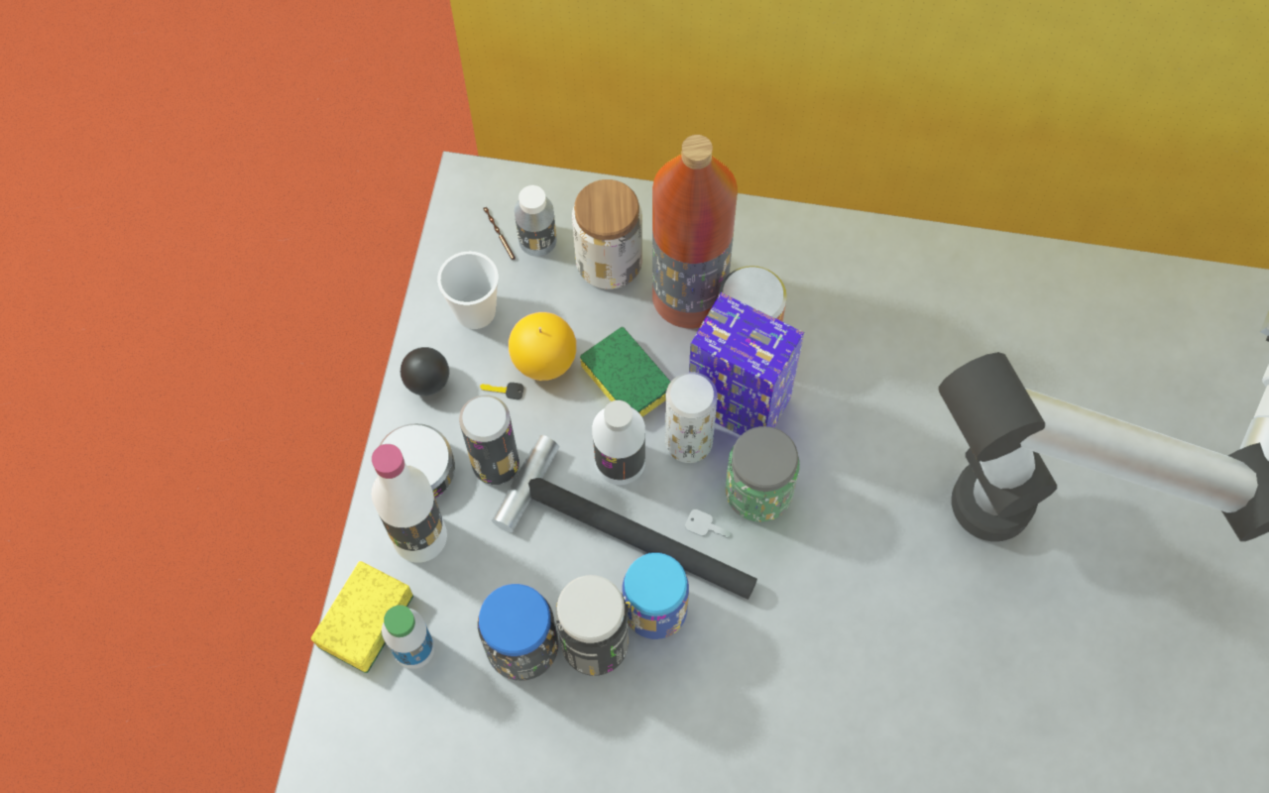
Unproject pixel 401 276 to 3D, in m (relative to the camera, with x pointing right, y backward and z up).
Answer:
(-0.393, -2.608, 0.203)

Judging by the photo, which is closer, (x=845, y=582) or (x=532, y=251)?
(x=845, y=582)

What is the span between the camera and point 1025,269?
5.975 feet

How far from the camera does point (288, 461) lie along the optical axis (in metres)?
2.473

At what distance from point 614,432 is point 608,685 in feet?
0.871

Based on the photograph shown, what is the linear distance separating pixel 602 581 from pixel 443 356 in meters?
0.362

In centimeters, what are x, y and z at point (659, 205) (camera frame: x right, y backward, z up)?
(2.6, -158.8, 19.6)

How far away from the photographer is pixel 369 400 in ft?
8.250

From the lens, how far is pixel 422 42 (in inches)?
110.39

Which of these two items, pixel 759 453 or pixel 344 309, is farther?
pixel 344 309

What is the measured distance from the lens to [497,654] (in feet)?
5.075

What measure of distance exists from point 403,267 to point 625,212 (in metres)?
0.981

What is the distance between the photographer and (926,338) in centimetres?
178.5

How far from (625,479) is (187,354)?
44.49 inches

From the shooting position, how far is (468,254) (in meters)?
1.744

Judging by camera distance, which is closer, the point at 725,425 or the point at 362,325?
the point at 725,425

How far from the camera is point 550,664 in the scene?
1.622m

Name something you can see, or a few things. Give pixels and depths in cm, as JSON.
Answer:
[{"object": "bottle", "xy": [407, 636], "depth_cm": 155.1}, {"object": "jar", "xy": [655, 596], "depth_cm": 156.2}]
